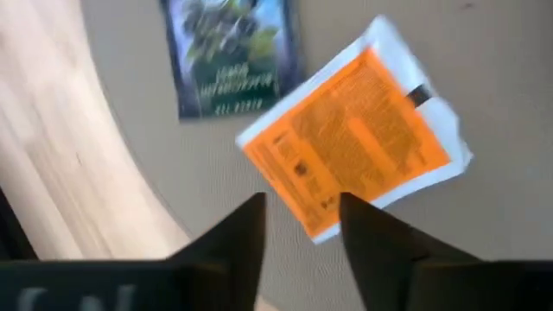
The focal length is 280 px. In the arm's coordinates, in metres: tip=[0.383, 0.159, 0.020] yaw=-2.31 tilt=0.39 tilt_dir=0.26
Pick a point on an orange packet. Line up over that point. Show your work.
Orange packet: at (354, 142)
Where the gripper would land: (314, 194)
Error right in the image ~ 0.017 m
Error up in the image ~ 0.025 m
Image right, in the arm's axes = (cos(yaw), sin(yaw)) = (cos(-2.31), sin(-2.31)) = (-0.674, -0.739)
Image up, in the arm's axes = (-sin(yaw), cos(yaw)) = (0.739, -0.674)
Move = error right * image right + error up * image up = 0.017 * (-0.674, -0.739) + 0.025 * (0.739, -0.674) = (0.007, -0.029) m
New position = tip + move = (0.383, 0.159) + (0.007, -0.029) = (0.390, 0.130) m
Distance to move = sqrt(0.007**2 + (-0.029)**2) = 0.030 m
Lined up before moving (within 0.02 m)? 0.030 >= 0.02, so no
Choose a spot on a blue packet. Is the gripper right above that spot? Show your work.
Blue packet: at (231, 53)
Where the gripper would land: (314, 194)
Error right in the image ~ -0.040 m
Error up in the image ~ 0.065 m
Image right, in the arm's axes = (cos(yaw), sin(yaw)) = (cos(-2.31), sin(-2.31)) = (-0.674, -0.739)
Image up, in the arm's axes = (-sin(yaw), cos(yaw)) = (0.739, -0.674)
Move = error right * image right + error up * image up = -0.040 * (-0.674, -0.739) + 0.065 * (0.739, -0.674) = (0.075, -0.014) m
New position = tip + move = (0.383, 0.159) + (0.075, -0.014) = (0.458, 0.145) m
Distance to move = sqrt(0.075**2 + (-0.014)**2) = 0.076 m
Lined up (within 0.02 m)? 0.076 >= 0.02, so no
